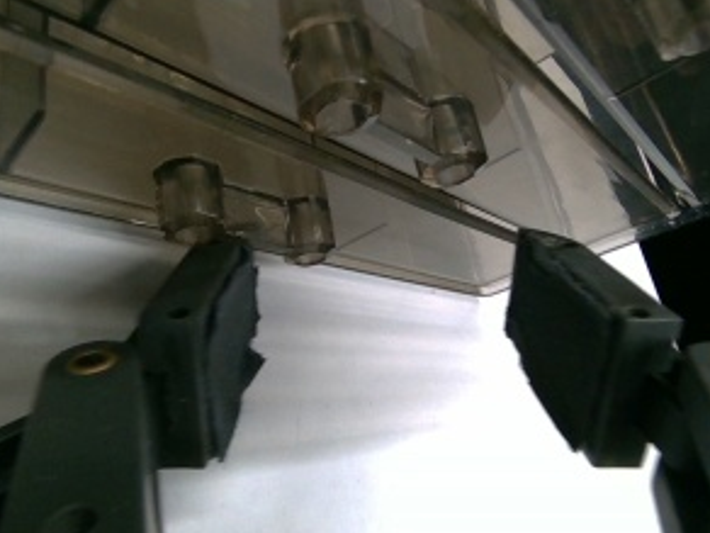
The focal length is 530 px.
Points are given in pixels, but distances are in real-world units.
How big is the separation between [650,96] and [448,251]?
0.185 ft

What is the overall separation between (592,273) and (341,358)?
5.9cm

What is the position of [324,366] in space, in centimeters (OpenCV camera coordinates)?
(-0.7, 2.2, 11.8)

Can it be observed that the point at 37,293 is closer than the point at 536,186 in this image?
Yes

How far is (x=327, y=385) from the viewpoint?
117 mm

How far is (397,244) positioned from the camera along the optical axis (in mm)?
127

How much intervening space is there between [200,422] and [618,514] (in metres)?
0.21

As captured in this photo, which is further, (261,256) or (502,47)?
(261,256)

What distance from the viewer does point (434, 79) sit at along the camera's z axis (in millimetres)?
75

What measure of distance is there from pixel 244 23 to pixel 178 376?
4.2 cm

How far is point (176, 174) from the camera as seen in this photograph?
3.25 inches

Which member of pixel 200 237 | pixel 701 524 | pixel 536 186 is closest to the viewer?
pixel 701 524

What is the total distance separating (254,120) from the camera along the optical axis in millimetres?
76

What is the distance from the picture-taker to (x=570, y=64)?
7.7cm

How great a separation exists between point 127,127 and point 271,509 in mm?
70

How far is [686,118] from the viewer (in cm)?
9.9

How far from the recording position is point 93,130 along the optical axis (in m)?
0.07

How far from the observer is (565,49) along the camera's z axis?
74 millimetres

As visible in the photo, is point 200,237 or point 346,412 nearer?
point 200,237

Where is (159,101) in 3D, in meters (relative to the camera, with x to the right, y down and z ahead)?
(-0.026, -0.022, 0.069)

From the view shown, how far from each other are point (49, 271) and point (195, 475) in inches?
1.61

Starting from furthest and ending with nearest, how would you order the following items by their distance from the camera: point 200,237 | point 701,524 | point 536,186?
point 536,186
point 200,237
point 701,524

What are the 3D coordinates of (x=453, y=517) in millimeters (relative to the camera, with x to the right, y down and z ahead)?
(25, 63, 133)
